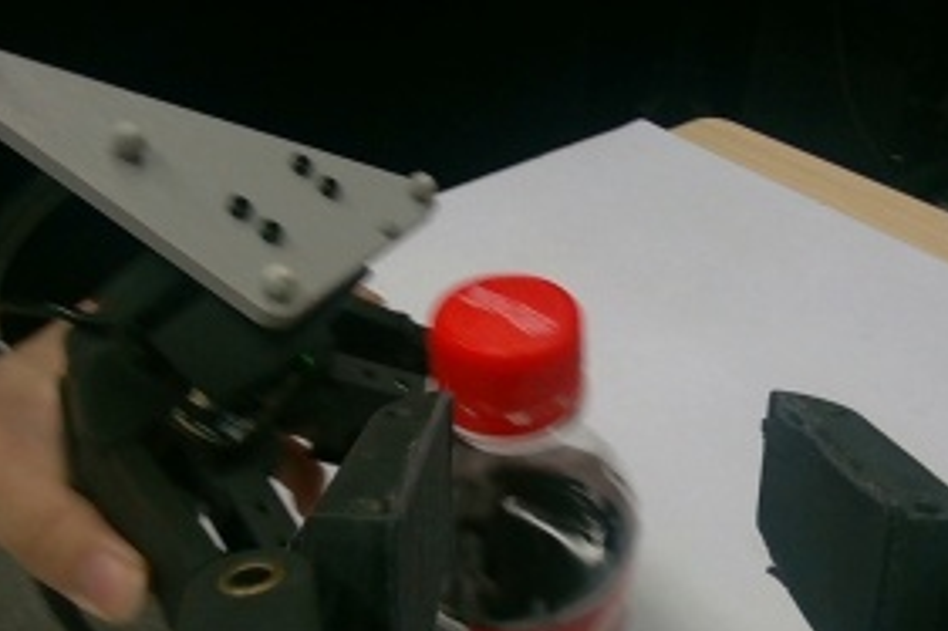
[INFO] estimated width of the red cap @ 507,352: 3.0 cm.
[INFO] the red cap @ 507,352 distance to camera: 13.8 cm.
